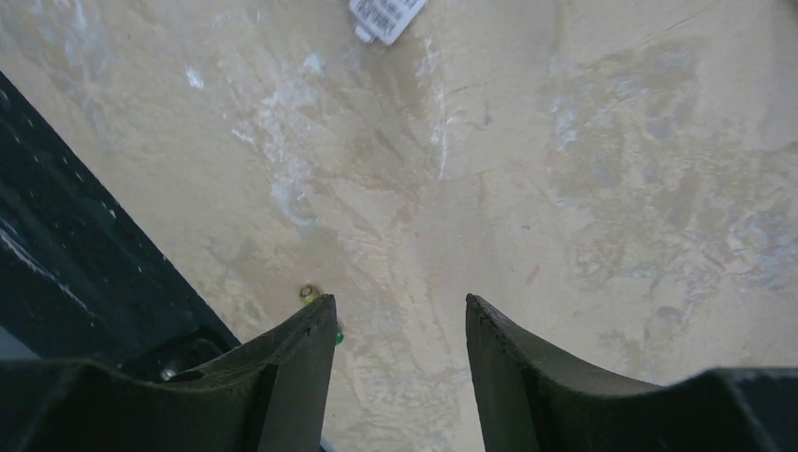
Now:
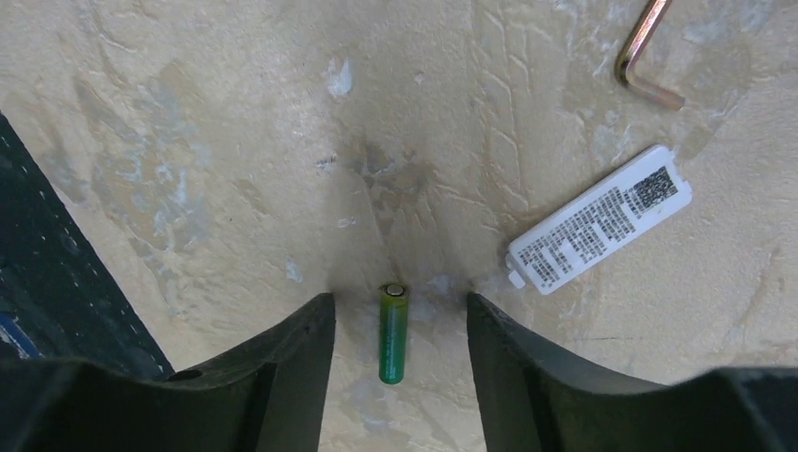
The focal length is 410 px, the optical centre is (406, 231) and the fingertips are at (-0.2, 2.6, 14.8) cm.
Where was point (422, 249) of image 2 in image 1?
[290, 30]
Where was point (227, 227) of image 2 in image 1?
[128, 45]
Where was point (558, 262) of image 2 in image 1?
[390, 12]
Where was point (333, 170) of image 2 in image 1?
out of view
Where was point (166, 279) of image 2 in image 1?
[91, 111]
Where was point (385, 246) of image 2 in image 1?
[260, 36]
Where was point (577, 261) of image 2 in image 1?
[403, 8]
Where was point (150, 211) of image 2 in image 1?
[59, 42]
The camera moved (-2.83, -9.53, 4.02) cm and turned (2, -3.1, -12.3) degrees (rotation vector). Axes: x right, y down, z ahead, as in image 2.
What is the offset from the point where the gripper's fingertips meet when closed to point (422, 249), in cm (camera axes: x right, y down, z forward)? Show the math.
Same point in image 1: (290, 30)
Lens distortion: small
Without the rotation = (290, 30) rotated by (-2, 3.1, 12.3) degrees = (358, 32)
Shift in y = 32 - 249 = -217 px
Pixels from centre = 32 - 231 = -199 px
Depth = (focal length · move down - pixels from centre · move ahead) / shift = (410 · (-9.53) - (-199) · 4.02) / (-217) = (-3907.3 - (-799.98)) / (-217) = -3107.32 / (-217) = 14.3 cm
Right of the camera = (x - centre x) · depth / focal length = (422 - 406) · 14.3 / 410 = 0.6 cm
Down from the camera = (y - centre y) · depth / focal length = (249 - 231) · 14.3 / 410 = 0.6 cm
From the fingertips = (right, down, depth) - fingertips = (0.6, 0.6, 14.3) - (-0.2, 2.6, 14.8) = (0.8, -2.0, -0.5) cm
Would the fingertips close on that exact spot? maybe
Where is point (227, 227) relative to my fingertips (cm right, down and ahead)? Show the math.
Same point in image 1: (128, 45)
Lens distortion: small
Without the rotation = (128, 45) rotated by (-2, 3.1, 12.3) degrees = (205, 18)
Shift in y = 18 - 227 = -209 px
Pixels from centre = 18 - 231 = -213 px
Depth = (focal length · move down - pixels from centre · move ahead) / shift = (410 · (-9.53) - (-213) · 4.02) / (-209) = (-3907.3 - (-856.26)) / (-209) = -3051.04 / (-209) = 14.6 cm
Right of the camera = (x - centre x) · depth / focal length = (227 - 406) · 14.6 / 410 = -6.4 cm
Down from the camera = (y - centre y) · depth / focal length = (227 - 231) · 14.6 / 410 = -0.1 cm
From the fingertips = (right, down, depth) - fingertips = (-6.4, -0.1, 14.6) - (-0.2, 2.6, 14.8) = (-6.2, -2.7, -0.2) cm
Would the fingertips close on that exact spot? no
